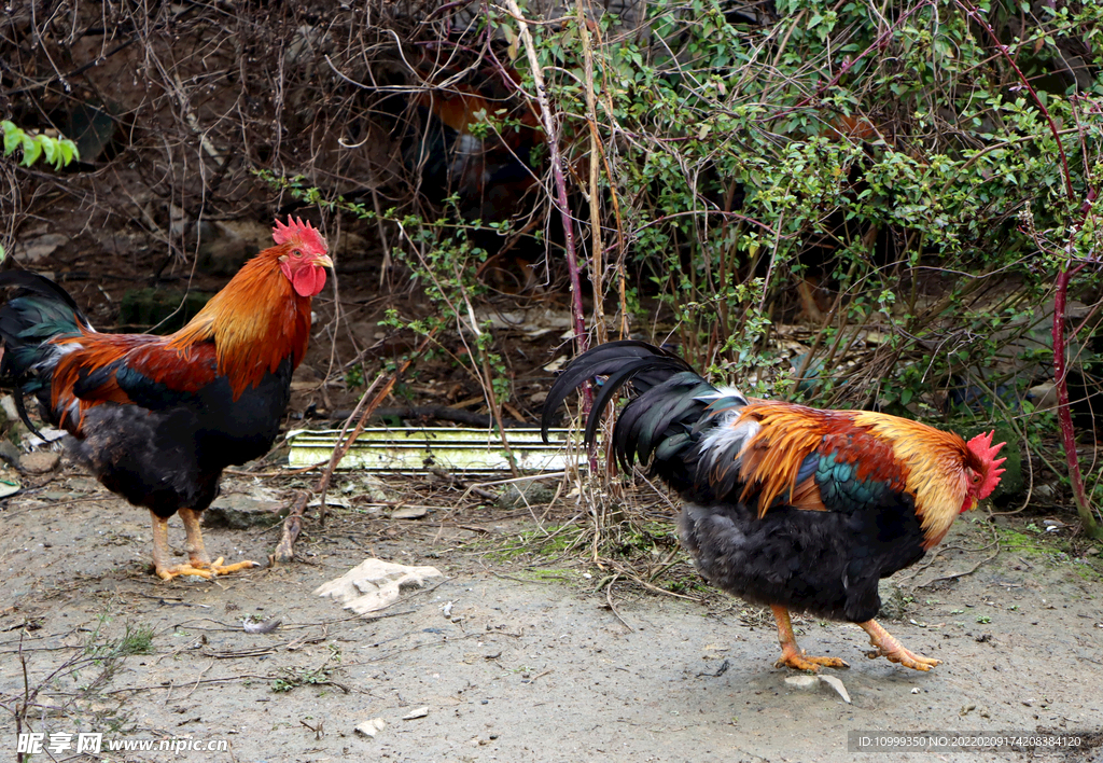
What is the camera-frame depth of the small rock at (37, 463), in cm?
662.5
